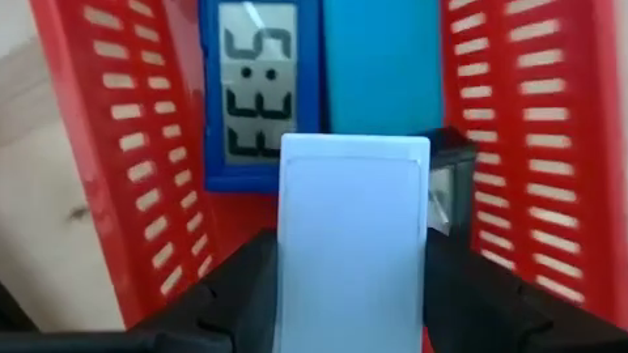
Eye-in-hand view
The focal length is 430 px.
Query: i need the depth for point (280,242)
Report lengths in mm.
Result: It's 98 mm away.
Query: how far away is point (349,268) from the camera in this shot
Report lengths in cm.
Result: The depth is 10 cm.
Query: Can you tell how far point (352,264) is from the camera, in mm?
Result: Its depth is about 99 mm.
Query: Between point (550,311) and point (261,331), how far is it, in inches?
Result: About 2 in.
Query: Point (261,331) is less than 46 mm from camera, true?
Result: nope
